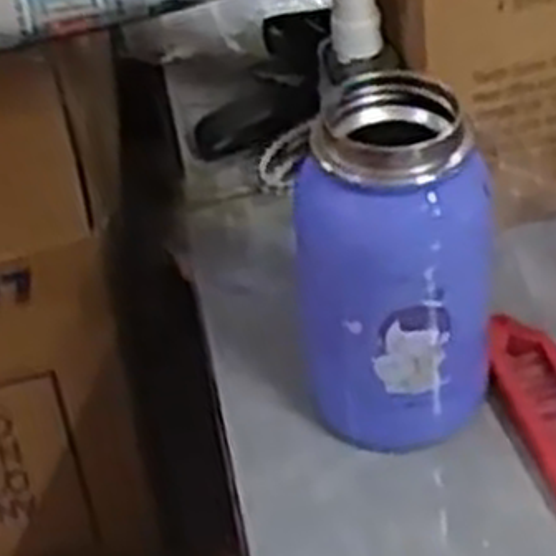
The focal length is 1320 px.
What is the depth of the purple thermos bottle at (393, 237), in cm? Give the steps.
Edges: (390, 70), (390, 451)
Real span: about 14.6 cm
Apparent span = 451 - 70 = 381 px
Distance = focal length * real span / apparent span = 1320 * 14.6 / 381 = 50.6 cm
